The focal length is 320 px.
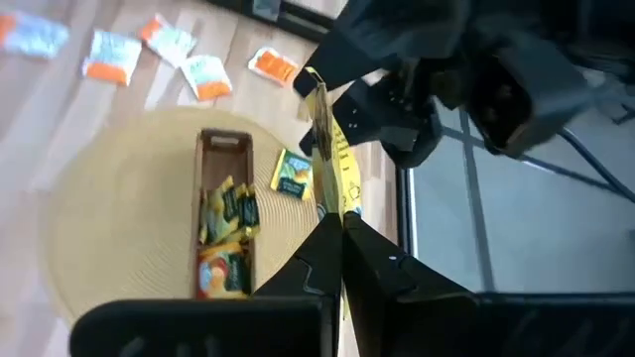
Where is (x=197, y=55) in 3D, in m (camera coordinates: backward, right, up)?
(-0.562, -0.206, 0.210)

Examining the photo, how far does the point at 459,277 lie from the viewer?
1.63 metres

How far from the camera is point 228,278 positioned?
0.37m

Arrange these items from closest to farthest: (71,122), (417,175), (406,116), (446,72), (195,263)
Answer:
(446,72) → (406,116) → (195,263) → (71,122) → (417,175)

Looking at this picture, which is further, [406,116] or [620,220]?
[620,220]

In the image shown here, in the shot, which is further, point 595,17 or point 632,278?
point 632,278

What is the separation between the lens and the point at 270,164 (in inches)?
20.84

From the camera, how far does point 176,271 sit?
41.7cm

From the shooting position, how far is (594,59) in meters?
0.18

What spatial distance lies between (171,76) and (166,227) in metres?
0.25

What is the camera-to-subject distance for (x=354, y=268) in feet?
0.27

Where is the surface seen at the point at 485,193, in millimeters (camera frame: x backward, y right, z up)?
(-1935, 1025, -112)

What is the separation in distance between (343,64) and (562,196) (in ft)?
8.71

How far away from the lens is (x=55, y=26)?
485mm

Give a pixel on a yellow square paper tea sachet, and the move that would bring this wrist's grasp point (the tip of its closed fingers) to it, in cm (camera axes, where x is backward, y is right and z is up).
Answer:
[327, 149], offset (-0.6, -0.6, 2.8)

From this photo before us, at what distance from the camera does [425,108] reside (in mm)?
220

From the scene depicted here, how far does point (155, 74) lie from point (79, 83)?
0.10 m

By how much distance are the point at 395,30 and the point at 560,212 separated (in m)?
2.55
